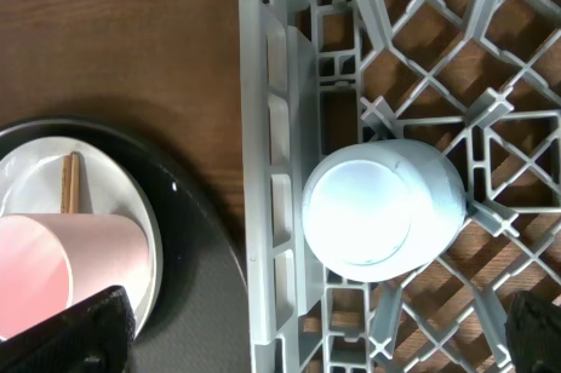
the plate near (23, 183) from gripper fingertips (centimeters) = 34.9
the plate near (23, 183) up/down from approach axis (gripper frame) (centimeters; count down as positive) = 8.3
